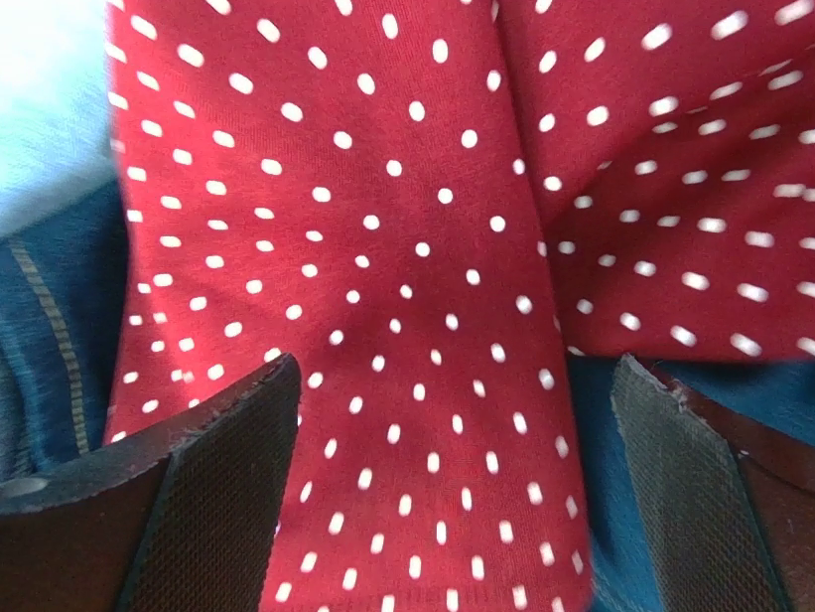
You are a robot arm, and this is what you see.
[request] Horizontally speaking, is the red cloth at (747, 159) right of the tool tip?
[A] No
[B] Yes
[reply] [B] Yes
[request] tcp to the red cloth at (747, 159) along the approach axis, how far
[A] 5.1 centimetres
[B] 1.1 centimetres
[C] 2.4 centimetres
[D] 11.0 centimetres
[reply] [C] 2.4 centimetres
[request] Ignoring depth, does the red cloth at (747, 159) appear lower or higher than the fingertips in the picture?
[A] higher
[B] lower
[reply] [A] higher
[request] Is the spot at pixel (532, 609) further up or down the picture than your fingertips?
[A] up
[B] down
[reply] [B] down
